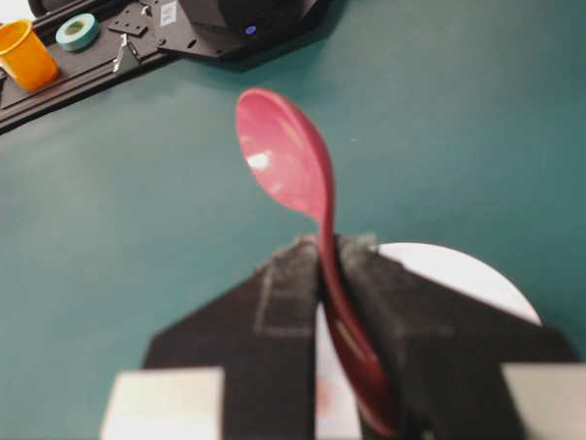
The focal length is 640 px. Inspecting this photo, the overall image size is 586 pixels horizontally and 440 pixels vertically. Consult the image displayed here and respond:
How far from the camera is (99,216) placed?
55.1 centimetres

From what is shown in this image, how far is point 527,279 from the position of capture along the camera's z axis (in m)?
0.392

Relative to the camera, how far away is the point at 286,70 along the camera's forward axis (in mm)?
589

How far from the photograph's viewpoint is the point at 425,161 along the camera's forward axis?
0.473 m

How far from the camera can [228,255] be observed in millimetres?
478

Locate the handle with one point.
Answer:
[342, 310]

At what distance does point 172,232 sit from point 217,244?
0.152 ft

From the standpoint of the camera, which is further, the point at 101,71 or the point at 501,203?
the point at 101,71

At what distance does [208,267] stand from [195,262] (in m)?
0.013

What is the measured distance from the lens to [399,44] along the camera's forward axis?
1.838 ft

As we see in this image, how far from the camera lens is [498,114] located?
1.566 feet

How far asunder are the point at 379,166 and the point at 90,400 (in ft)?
0.880

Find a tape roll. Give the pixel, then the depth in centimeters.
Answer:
[77, 30], 75.6 centimeters

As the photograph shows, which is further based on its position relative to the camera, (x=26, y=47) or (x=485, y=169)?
(x=26, y=47)

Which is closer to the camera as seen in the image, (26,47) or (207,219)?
(207,219)

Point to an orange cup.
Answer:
[20,53]

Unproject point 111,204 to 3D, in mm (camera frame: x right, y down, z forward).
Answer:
(-158, -13, 555)

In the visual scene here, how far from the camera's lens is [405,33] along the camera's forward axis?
0.566 metres

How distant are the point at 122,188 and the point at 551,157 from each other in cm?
35.1

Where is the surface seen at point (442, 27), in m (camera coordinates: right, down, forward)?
(0.129, -0.167, 0.557)

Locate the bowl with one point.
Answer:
[465,271]
